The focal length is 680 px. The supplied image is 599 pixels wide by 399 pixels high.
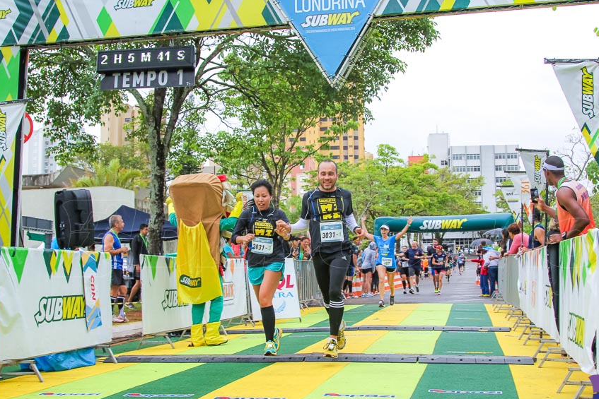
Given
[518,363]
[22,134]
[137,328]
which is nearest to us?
[518,363]

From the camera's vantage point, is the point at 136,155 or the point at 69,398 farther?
the point at 136,155

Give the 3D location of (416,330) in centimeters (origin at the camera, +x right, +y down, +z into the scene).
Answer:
(180, 202, 1038)

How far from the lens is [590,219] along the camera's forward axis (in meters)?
6.26

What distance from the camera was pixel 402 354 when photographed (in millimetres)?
7203

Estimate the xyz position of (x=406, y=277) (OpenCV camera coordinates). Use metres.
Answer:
(4.12, 2.98, 25.80)

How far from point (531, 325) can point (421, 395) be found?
18.1ft

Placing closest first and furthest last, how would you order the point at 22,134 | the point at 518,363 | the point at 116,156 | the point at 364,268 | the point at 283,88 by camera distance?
the point at 518,363
the point at 22,134
the point at 283,88
the point at 364,268
the point at 116,156

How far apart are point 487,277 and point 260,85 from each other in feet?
36.8

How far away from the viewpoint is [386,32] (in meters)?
16.7

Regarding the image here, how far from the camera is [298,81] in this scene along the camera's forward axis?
46.8ft

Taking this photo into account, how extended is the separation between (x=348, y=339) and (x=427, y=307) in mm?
7624

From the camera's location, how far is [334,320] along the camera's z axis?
736 cm

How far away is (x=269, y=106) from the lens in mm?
16594

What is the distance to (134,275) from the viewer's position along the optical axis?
1583 cm

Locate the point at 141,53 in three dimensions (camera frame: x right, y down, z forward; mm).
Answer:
(-2357, -2189, 10267)

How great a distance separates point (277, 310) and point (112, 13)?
602cm

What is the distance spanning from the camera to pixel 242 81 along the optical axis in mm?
16328

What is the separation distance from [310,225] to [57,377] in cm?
305

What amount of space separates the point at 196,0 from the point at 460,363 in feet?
22.2

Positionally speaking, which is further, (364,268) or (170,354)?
(364,268)

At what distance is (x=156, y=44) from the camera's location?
14721 mm

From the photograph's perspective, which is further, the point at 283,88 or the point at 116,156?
the point at 116,156
